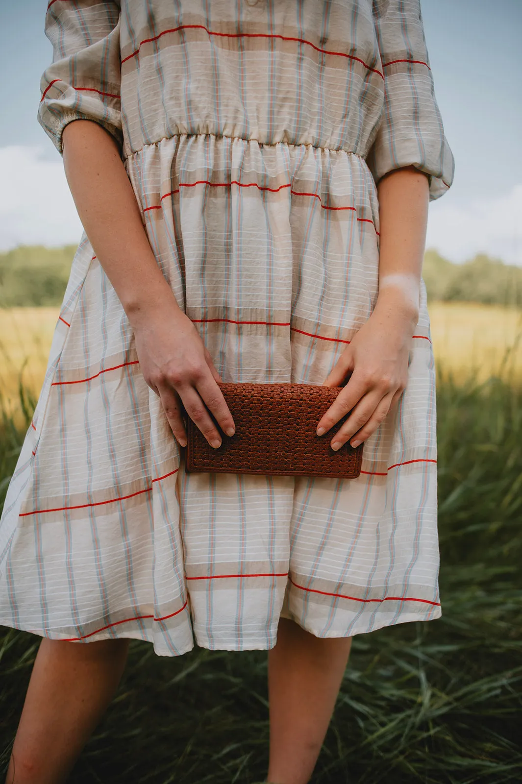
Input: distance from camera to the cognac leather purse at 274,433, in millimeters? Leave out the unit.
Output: 730
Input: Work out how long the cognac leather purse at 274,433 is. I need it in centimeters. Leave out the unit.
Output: 19.5
